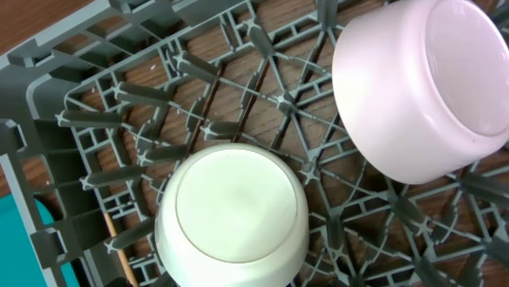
With the wrist camera held in place, toward which side should the pale pink bowl at (430, 78) be moved to centre it horizontally in the image? Answer in JSON.
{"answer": "left"}
Hey, can you tell me if the pale pink bowl at (430, 78) is narrower than 200 millimeters? Answer in JSON.
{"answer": true}
In image coordinates, must the upturned white bowl at (232, 222) move up or down to reach the pale pink bowl at (430, 78)? Answer in JSON.
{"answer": "up"}
Look at the grey dish rack at (30, 134): is the upturned white bowl at (232, 222) to its left or its right in the photo? Answer in JSON.
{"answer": "right"}
With respect to the camera, is the pale pink bowl at (430, 78) moved farther or closer when it's brought to the grey dish rack at (30, 134)? Answer in JSON.
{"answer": "farther"}
